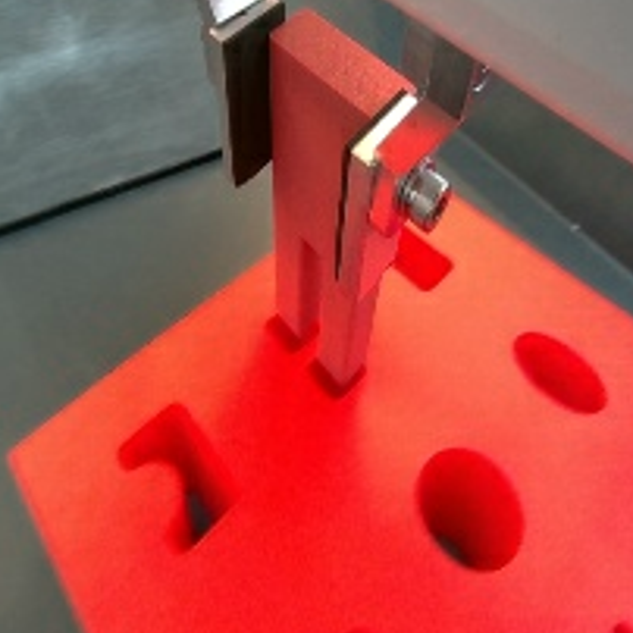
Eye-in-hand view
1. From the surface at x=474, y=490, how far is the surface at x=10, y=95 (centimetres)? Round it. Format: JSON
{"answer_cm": 33}
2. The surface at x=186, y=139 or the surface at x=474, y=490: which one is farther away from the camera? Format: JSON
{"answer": "surface at x=186, y=139"}
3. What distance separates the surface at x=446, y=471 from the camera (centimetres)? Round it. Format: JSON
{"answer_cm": 19}
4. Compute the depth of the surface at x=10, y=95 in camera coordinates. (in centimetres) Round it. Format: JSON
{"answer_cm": 31}
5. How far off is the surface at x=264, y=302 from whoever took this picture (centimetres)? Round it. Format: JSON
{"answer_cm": 22}
